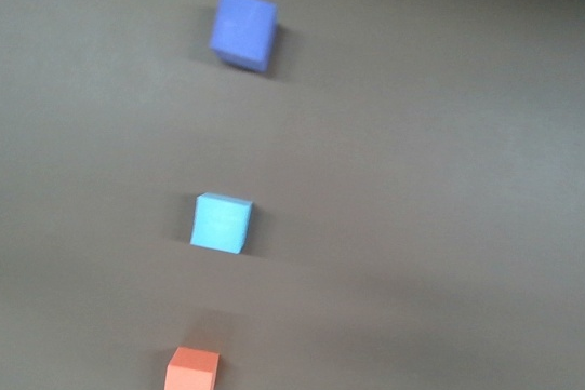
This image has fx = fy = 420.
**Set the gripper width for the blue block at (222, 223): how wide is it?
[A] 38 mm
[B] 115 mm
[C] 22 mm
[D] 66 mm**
D

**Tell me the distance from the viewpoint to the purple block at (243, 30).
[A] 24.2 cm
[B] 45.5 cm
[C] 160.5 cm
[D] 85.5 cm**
B

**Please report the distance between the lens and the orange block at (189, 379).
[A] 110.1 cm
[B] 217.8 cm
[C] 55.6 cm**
C

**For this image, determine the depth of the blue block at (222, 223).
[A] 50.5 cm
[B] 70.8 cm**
A

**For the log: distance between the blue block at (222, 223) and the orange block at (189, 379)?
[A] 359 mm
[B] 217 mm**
B

